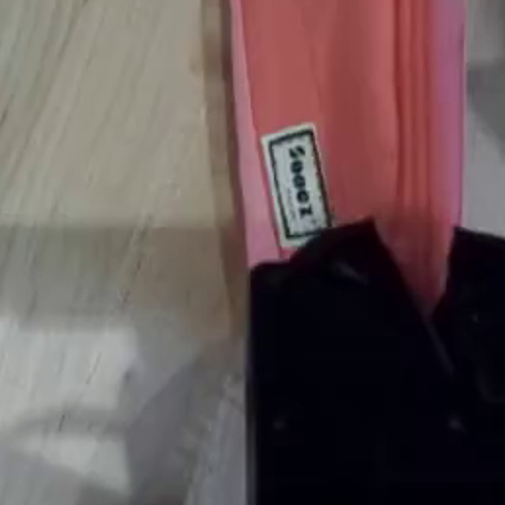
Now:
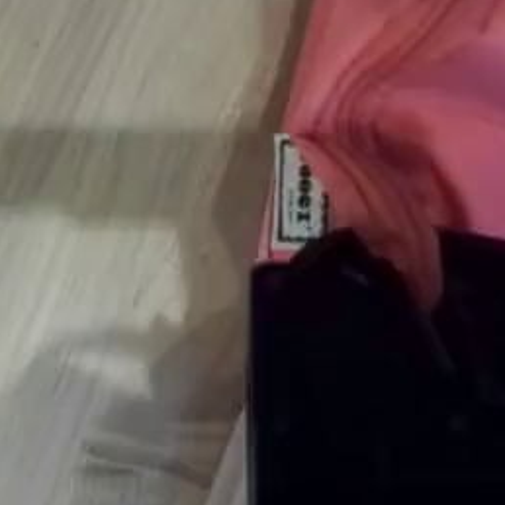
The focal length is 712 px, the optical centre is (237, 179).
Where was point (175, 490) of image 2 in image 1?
out of view
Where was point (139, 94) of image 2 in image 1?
[52, 220]
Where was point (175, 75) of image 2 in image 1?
[86, 197]
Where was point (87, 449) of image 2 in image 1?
out of view
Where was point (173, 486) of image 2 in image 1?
out of view
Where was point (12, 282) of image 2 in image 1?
out of view
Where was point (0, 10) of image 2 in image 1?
out of view
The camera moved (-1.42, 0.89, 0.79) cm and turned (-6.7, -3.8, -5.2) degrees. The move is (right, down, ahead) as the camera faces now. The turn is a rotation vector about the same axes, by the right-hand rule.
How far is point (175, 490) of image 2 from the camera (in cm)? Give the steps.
Match in image 1: out of view, so can't triangulate
Depth ≈ 23.6 cm
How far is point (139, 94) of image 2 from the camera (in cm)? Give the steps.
Match in image 1: (52, 220)
Lens distortion: small
With the camera's turn undone = (52, 220) rotated by (6.7, 3.8, 5.2) degrees = (102, 122)
Shift in x = 102 - 139 = -37 px
Pixels from centre = 102 - 237 = -135 px
Depth = (focal length · move right - pixels from centre · move ahead) / shift = (712 · (-1.42) - (-135) · 0.79) / (-37) = (-1011.04 - (-106.65)) / (-37) = -904.39 / (-37) = 24.4 cm
